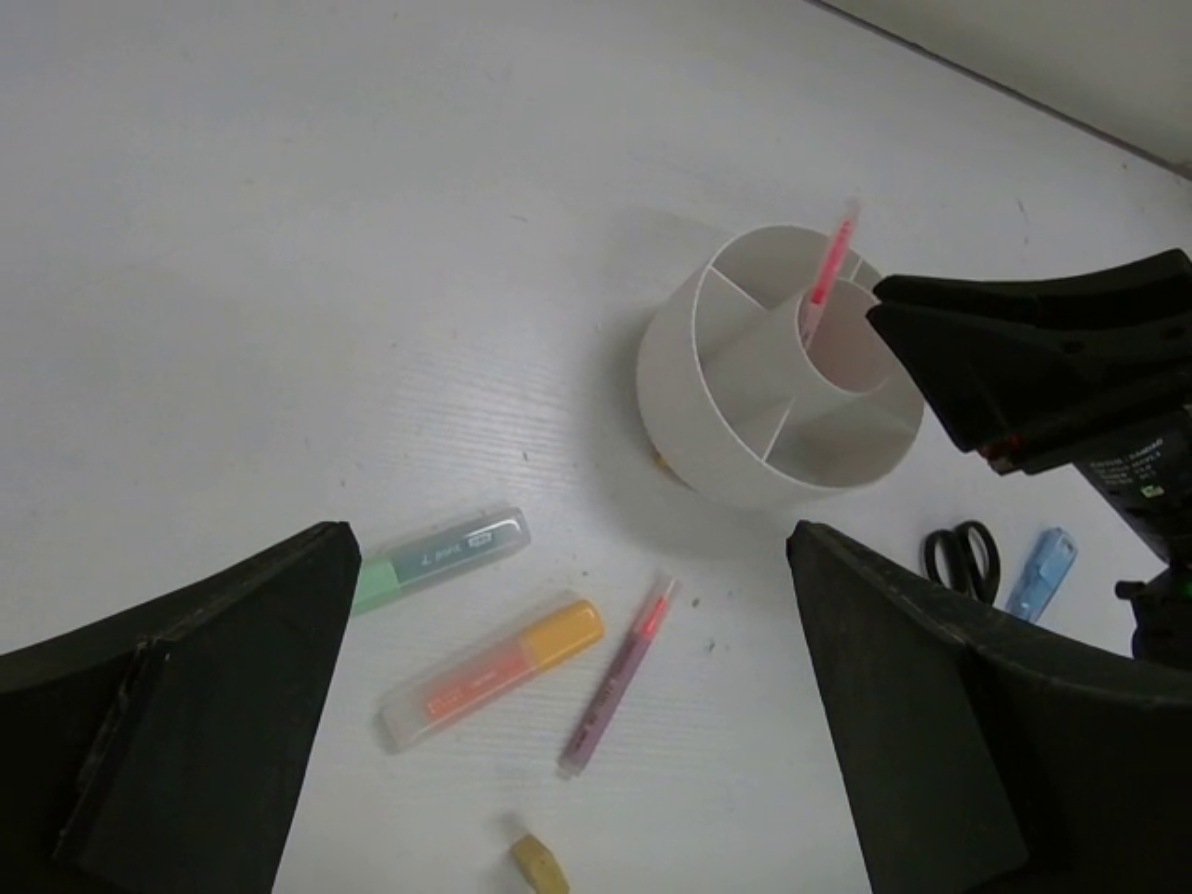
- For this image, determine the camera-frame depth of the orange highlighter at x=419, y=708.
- 34.8 centimetres from the camera.
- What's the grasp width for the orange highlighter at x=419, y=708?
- Looks like 2.5 centimetres.
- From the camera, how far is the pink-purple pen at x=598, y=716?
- Somewhere near 38.4 centimetres.
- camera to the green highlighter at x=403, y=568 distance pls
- 35.6 centimetres.
